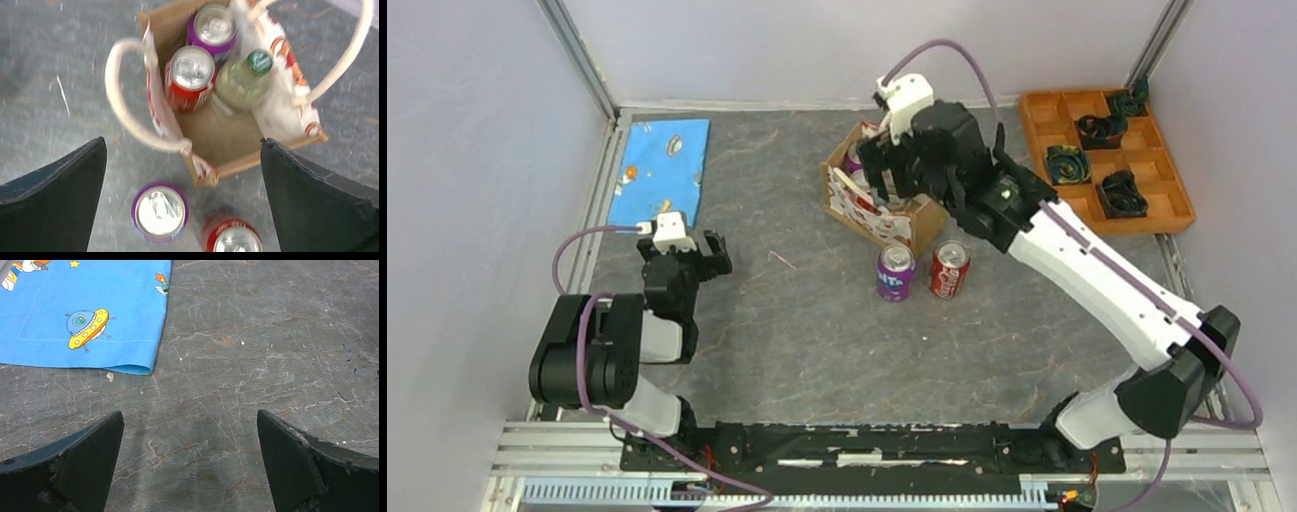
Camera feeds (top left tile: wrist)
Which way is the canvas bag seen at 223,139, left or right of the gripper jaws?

right

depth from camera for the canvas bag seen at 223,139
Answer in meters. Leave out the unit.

0.448

